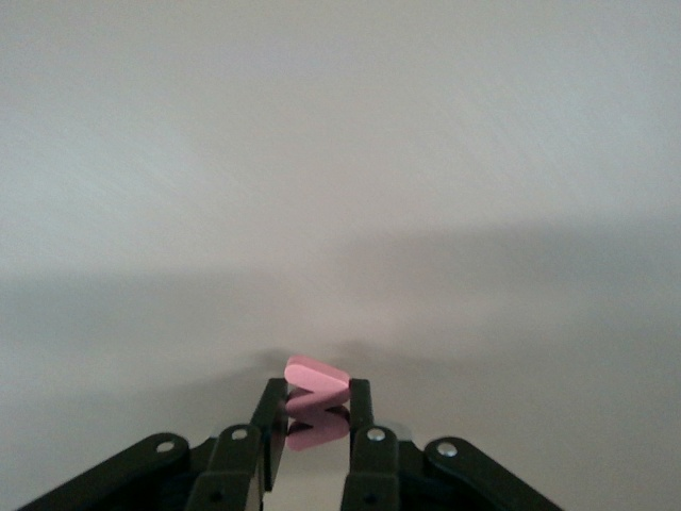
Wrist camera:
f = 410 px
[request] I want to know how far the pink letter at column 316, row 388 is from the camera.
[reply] 142mm
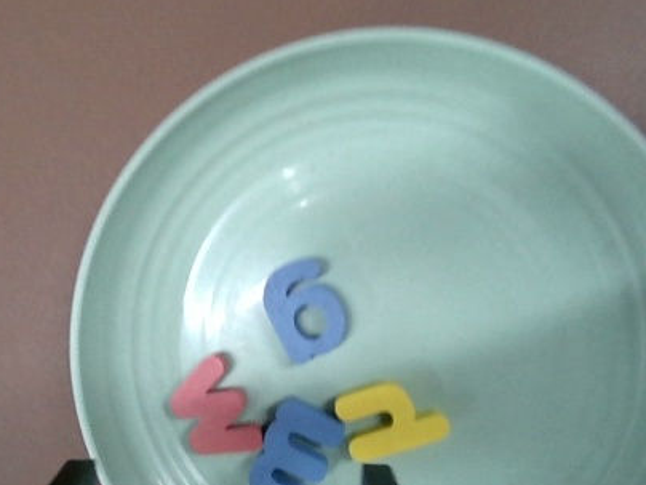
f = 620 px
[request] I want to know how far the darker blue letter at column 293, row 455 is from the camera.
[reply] 209mm
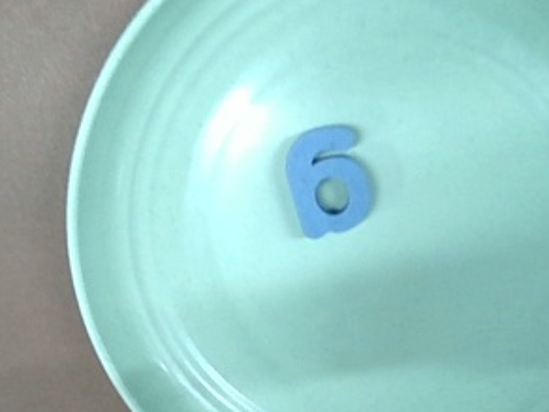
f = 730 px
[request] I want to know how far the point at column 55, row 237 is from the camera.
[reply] 246mm
